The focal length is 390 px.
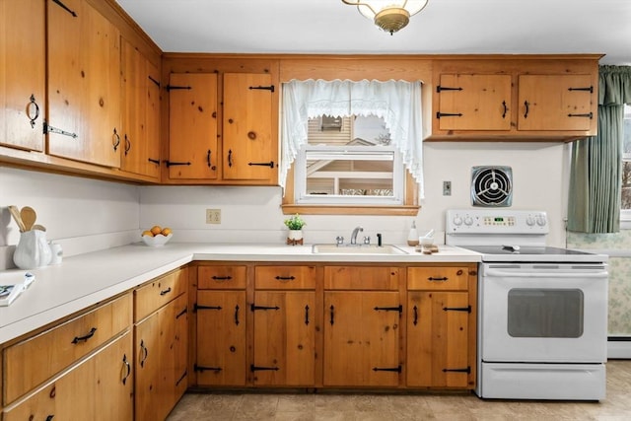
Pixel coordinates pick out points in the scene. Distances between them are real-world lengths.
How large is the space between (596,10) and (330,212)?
2018mm

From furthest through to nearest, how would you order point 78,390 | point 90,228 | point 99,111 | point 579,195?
point 579,195
point 90,228
point 99,111
point 78,390

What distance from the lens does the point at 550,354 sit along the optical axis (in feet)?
7.73

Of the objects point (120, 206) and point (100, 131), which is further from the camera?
point (120, 206)

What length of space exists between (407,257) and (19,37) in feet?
6.86

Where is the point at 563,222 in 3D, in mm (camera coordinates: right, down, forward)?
(1923, 92, 3021)

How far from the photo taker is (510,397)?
2379 millimetres

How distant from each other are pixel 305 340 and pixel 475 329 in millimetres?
1066

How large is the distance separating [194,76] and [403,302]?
2.08 metres

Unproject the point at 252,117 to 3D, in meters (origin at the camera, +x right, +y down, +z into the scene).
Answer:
(-0.44, -0.65, 2.74)

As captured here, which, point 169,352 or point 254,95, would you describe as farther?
point 254,95

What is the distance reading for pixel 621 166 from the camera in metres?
2.94

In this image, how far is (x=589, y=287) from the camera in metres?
2.36

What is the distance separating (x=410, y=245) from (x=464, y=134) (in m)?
0.88

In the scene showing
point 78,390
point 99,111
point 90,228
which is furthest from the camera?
point 90,228

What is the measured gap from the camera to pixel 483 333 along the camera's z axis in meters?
2.38

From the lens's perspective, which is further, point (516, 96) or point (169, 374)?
point (516, 96)

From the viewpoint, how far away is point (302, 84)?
2977 mm

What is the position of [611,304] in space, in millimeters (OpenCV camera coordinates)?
(2339, 739, 3076)

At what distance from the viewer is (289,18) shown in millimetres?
2254

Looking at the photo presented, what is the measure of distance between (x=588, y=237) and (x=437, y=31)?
2.03 metres

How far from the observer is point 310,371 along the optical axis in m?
2.42

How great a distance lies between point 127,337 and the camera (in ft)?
5.35
